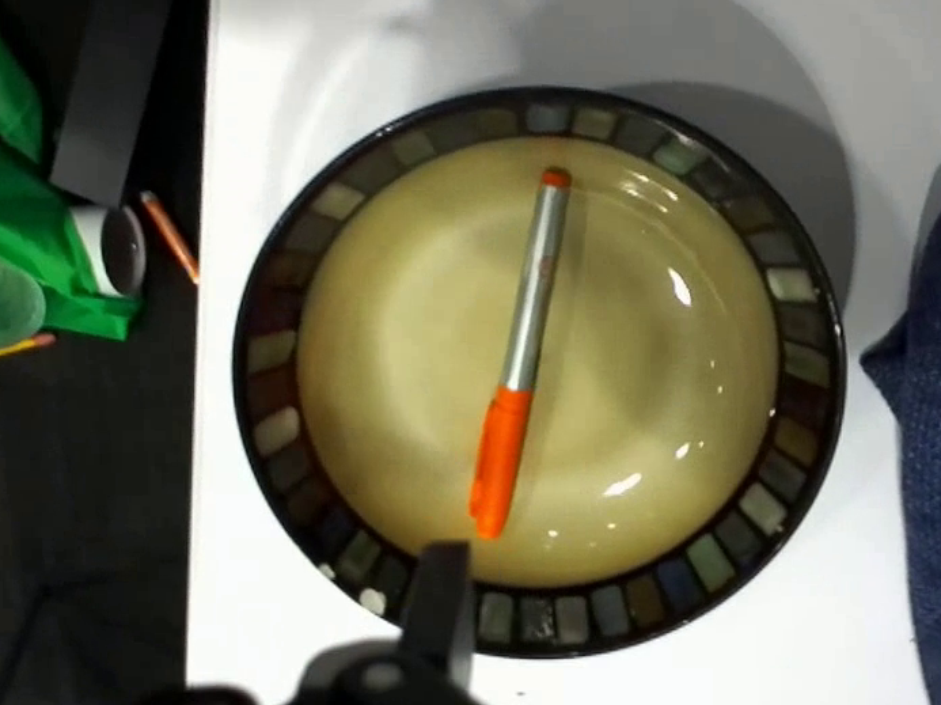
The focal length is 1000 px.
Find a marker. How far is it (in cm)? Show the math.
Location: (508, 412)
Edges: (482, 536), (556, 169)
Size in pixels = √((556 - 482)² + (536 - 169)²) = 374 px
Real size ≈ 13.5 cm
Depth = focal length · real size / size in pixels = 1000 · 13.5 / 374 = 36.1 cm
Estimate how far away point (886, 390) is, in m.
0.391
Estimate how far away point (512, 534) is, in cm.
38.1
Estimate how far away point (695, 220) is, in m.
0.343
